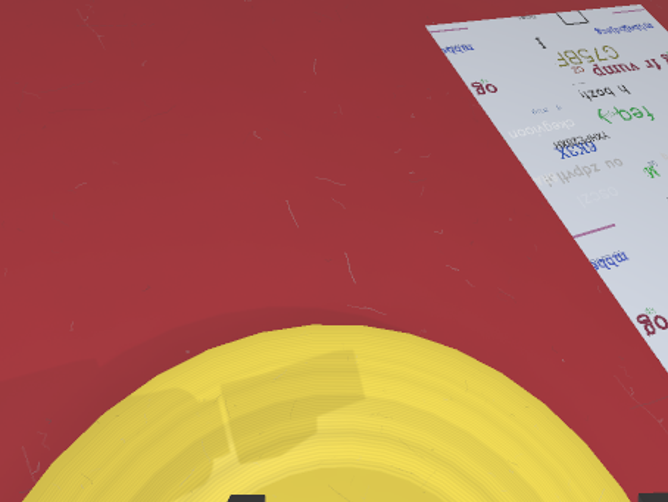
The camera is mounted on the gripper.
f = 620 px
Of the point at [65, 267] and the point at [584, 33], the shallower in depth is the point at [65, 267].
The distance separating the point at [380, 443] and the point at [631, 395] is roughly 128mm.
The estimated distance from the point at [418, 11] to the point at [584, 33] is 132mm.
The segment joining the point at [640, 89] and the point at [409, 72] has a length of 174mm.
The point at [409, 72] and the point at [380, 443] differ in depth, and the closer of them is the point at [380, 443].
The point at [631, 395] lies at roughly 285mm from the camera.
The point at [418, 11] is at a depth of 424mm.
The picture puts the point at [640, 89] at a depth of 421mm.
